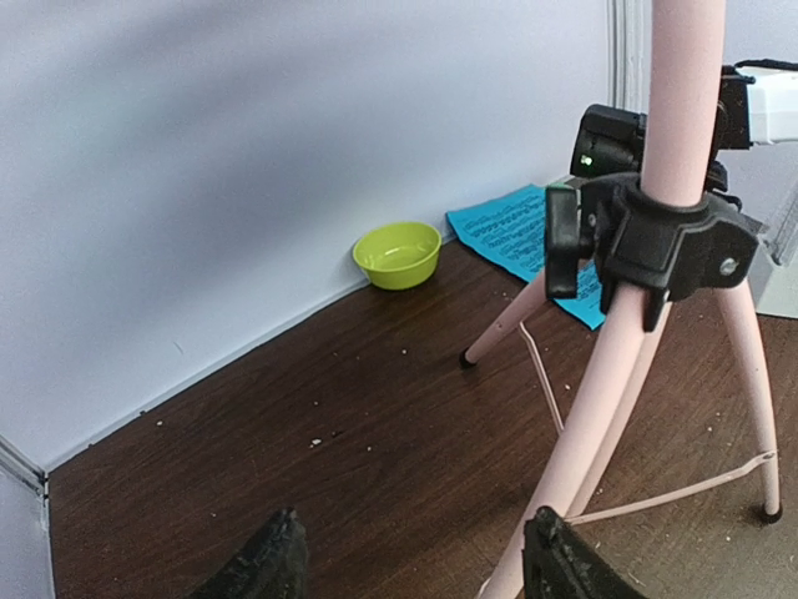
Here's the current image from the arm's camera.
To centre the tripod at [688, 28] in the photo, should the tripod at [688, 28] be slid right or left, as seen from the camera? left
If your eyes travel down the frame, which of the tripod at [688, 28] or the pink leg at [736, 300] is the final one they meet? the pink leg
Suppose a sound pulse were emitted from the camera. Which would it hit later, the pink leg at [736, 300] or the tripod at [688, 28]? the pink leg
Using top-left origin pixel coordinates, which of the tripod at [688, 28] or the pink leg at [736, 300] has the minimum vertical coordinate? the tripod
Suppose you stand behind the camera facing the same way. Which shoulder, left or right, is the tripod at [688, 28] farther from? left
